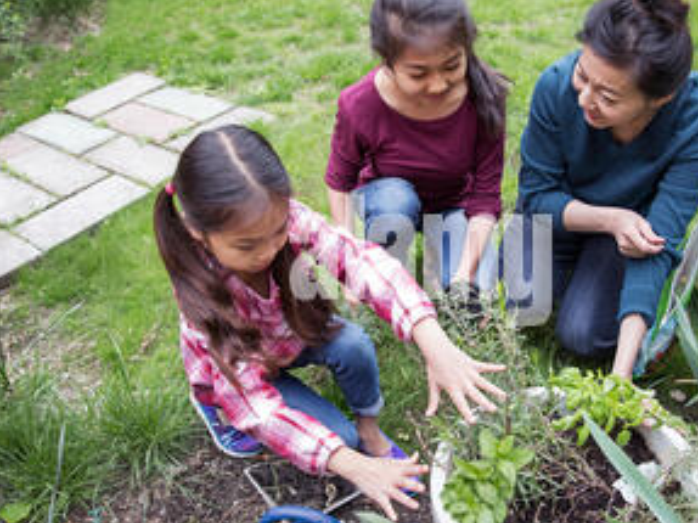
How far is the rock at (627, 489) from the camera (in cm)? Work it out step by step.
Opposite edges: (621, 496), (659, 465)
Real size ≈ 10.7 cm
Size in pixels = √((659 - 621)² + (496 - 465)²) = 49 px
Focal length ≈ 690 px
Depth = focal length · real size / size in pixels = 690 · 10.7 / 49 = 150.7 cm
